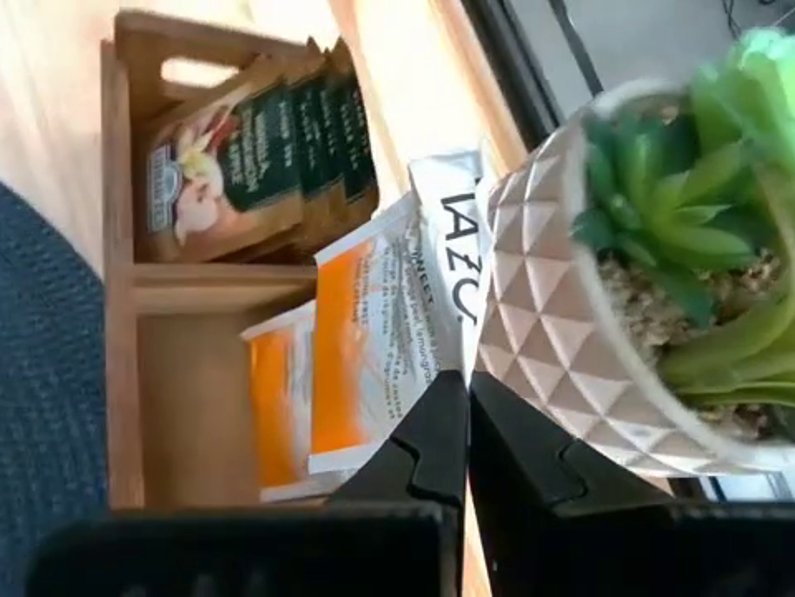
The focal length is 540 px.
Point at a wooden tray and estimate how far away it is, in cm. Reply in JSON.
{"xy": [181, 307], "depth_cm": 19.0}
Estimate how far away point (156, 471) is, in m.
0.18
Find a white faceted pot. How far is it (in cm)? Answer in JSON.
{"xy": [560, 354], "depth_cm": 14.9}
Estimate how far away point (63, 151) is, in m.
0.21
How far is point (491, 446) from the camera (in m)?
0.08
